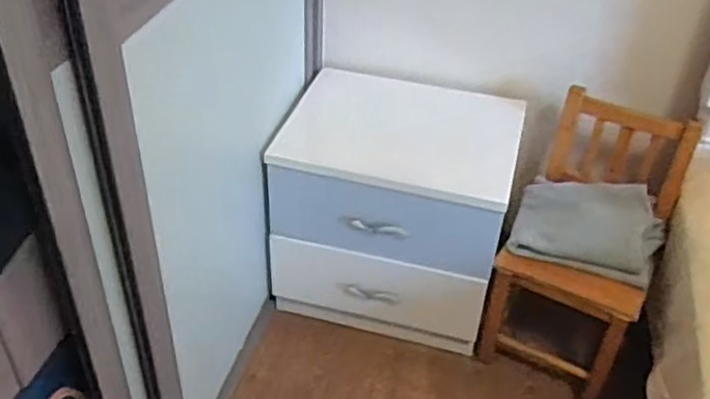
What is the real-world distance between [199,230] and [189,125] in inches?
9.06

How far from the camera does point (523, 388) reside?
1.607 meters

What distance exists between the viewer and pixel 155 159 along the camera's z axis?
1.469m

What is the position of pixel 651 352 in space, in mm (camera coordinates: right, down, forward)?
(593, 307, 1441)

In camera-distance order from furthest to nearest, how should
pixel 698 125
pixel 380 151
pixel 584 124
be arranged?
pixel 380 151 > pixel 584 124 > pixel 698 125

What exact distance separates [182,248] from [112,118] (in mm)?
691

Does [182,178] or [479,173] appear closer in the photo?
[182,178]

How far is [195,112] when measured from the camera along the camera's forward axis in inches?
59.09

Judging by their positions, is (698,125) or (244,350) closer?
(698,125)

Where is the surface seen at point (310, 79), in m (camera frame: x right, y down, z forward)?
(-0.106, -0.287, 1.713)

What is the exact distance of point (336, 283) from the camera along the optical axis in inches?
62.70

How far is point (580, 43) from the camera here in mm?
1587

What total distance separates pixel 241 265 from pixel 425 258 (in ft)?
1.409

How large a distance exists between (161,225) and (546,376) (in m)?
0.908

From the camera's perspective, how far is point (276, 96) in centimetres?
163.5

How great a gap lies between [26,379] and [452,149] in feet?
3.529

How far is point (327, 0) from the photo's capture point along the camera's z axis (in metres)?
1.664

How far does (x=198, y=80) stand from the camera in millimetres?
1490

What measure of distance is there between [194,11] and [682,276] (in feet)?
3.578

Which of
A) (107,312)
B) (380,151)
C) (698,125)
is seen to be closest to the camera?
(107,312)

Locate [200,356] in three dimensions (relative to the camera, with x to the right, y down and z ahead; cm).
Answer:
(-34.2, 34.9, 157.8)

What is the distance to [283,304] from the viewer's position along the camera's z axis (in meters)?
1.693

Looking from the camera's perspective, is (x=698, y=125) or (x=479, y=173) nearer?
(x=698, y=125)
